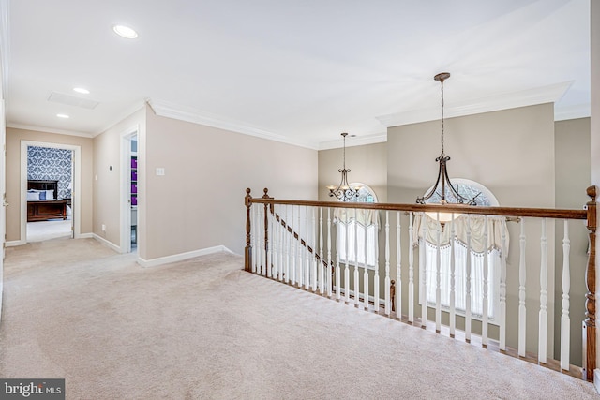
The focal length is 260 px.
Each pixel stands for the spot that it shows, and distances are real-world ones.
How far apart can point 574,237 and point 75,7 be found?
19.8ft

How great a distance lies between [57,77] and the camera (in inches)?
113

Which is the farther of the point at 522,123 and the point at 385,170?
the point at 385,170

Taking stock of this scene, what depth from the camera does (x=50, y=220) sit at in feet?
27.7

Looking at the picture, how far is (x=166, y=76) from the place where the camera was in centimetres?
284

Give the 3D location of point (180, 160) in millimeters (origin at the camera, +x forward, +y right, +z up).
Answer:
(3920, -1798, 592)

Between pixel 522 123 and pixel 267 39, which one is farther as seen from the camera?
pixel 522 123

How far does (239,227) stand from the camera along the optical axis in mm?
4758

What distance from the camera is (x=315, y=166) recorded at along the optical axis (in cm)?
684

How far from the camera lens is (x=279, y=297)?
100 inches

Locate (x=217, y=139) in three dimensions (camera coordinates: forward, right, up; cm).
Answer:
(441, -141, 103)

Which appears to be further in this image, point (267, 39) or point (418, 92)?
point (418, 92)

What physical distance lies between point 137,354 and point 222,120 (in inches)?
143

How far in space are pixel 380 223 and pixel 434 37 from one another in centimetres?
392

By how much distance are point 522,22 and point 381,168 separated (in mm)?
3905

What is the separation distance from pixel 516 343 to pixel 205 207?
481 cm

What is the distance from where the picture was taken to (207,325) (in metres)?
2.01

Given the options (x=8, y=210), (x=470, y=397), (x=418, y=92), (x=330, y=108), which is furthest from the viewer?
(x=8, y=210)

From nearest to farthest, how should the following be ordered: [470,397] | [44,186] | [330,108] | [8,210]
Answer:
1. [470,397]
2. [330,108]
3. [8,210]
4. [44,186]

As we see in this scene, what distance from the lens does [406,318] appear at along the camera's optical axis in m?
2.28

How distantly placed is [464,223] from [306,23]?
3392mm

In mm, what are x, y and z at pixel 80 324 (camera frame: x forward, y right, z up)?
(2021, -1705, -967)

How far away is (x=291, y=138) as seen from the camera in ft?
19.4
